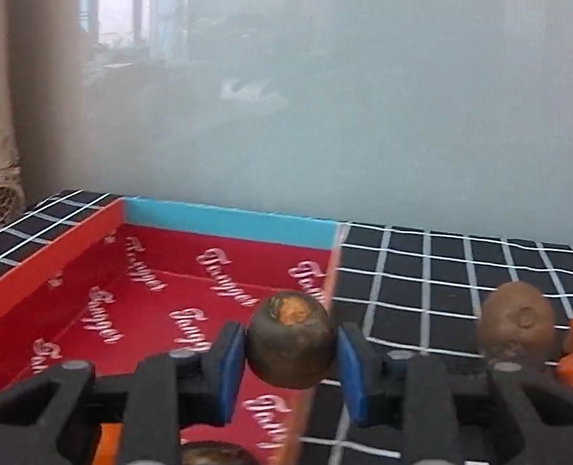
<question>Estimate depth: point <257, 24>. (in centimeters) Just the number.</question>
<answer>50.2</answer>
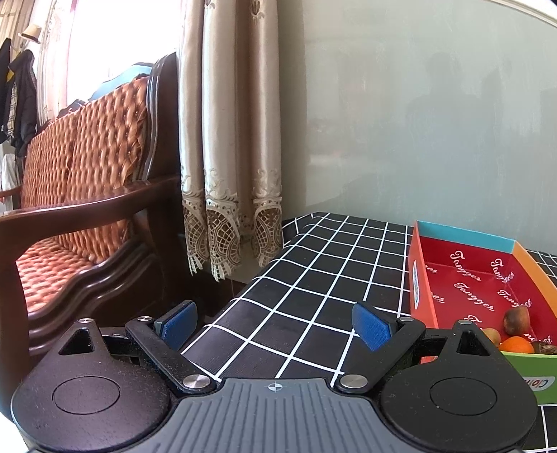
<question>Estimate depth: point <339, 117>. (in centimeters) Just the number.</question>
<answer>53.7</answer>
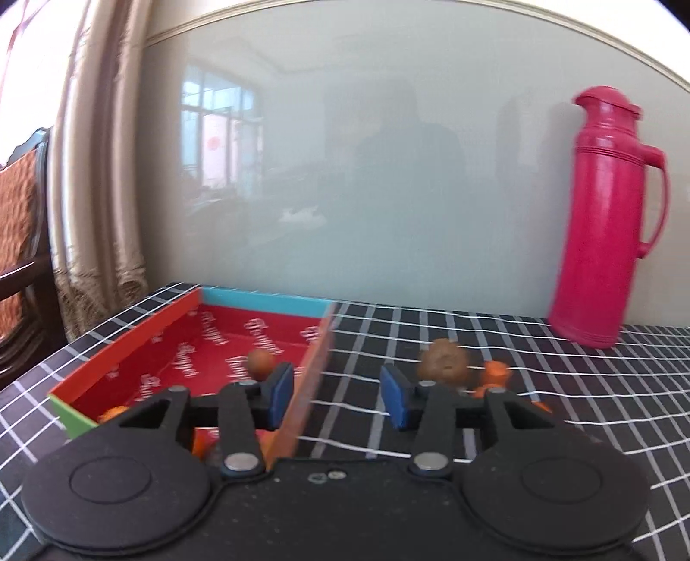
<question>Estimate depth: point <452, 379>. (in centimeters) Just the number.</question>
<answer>25.7</answer>
